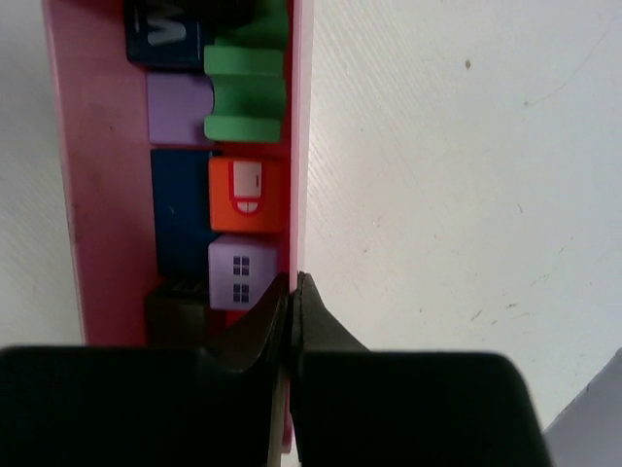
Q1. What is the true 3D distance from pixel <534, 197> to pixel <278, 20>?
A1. 12.8 in

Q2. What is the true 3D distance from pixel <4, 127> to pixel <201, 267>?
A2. 6.5 in

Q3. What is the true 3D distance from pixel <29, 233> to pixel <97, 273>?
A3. 5.8 in

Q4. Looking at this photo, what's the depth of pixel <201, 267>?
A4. 6.9 in

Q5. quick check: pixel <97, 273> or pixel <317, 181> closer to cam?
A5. pixel <97, 273>

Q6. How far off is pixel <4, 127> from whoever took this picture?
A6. 9.0 in

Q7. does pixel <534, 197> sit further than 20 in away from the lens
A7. no

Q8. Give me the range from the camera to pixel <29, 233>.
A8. 9.5 in

